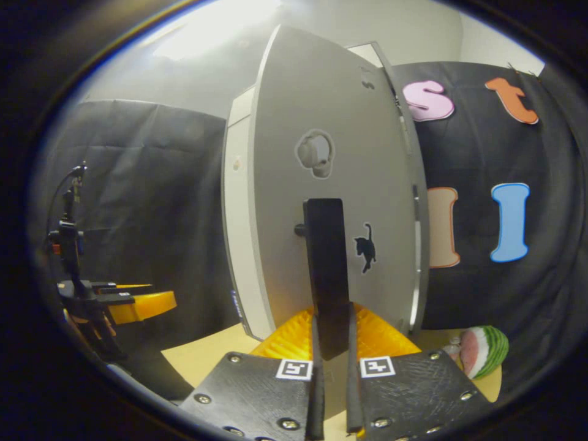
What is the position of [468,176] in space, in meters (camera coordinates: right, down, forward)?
(0.502, -0.159, 0.399)

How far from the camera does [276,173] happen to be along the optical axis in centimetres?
13.5

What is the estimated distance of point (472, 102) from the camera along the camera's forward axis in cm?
32.4

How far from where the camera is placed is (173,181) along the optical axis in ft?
1.925

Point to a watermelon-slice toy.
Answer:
(481, 350)

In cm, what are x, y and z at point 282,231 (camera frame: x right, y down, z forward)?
(-0.8, 0.9, 13.6)

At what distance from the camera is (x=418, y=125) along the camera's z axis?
1.563ft

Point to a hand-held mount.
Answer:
(70, 245)

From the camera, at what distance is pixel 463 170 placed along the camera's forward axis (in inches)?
16.04

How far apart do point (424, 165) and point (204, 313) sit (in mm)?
925

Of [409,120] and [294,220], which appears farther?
[409,120]

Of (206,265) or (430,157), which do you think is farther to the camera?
(206,265)

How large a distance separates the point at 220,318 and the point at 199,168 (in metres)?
0.588

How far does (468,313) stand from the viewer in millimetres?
415

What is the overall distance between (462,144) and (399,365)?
0.665 metres

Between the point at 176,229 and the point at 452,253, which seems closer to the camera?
the point at 452,253

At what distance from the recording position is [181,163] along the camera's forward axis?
59.1 cm

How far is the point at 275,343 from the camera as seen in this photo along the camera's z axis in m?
0.086

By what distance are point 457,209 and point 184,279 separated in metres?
0.917
